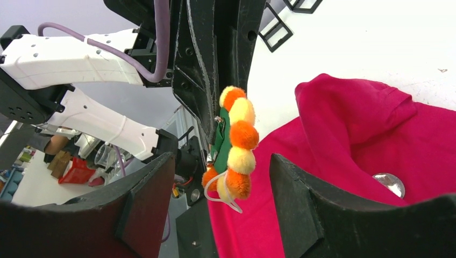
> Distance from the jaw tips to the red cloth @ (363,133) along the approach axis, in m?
0.118 meters
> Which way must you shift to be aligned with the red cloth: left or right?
Right
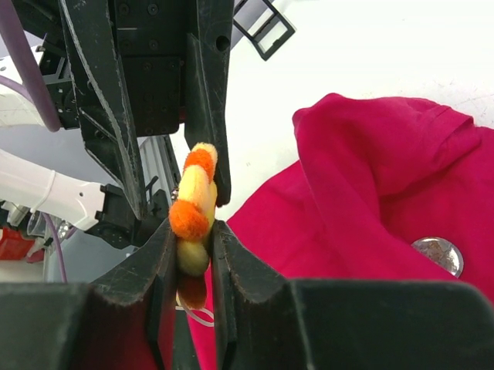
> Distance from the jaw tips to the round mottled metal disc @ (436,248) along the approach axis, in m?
0.064 meters
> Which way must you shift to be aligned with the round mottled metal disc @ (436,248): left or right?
Right
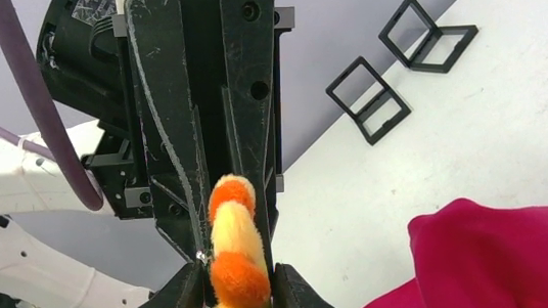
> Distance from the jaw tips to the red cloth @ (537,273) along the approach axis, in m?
0.072 meters
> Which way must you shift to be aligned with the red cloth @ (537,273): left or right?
Right
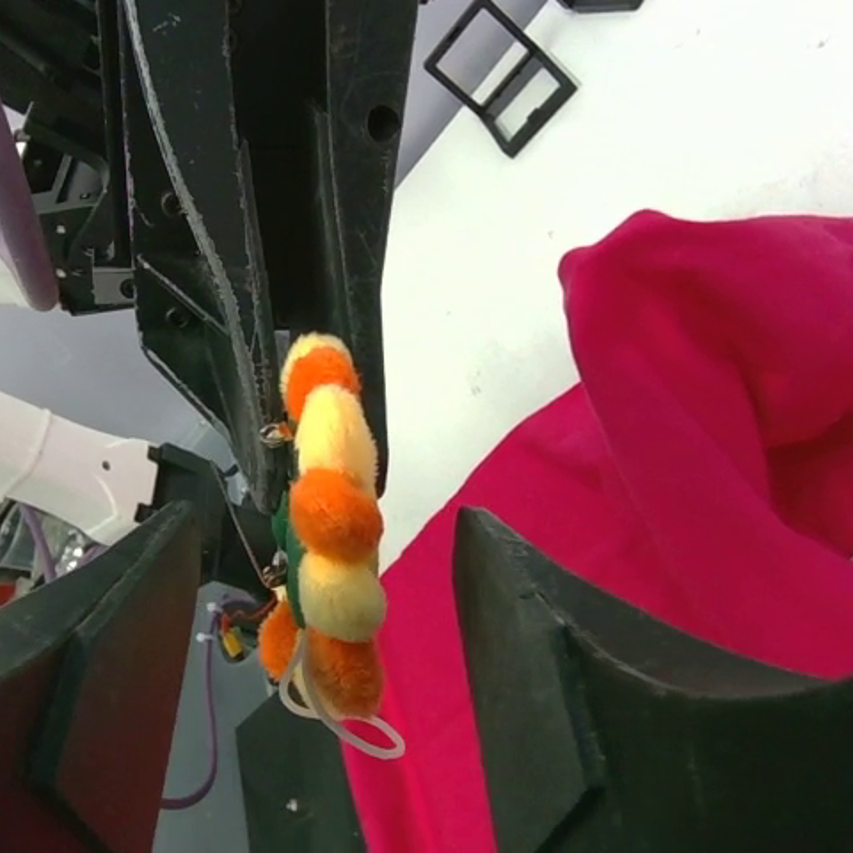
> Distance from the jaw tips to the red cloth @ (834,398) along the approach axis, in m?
0.119 meters
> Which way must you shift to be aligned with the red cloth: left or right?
Right
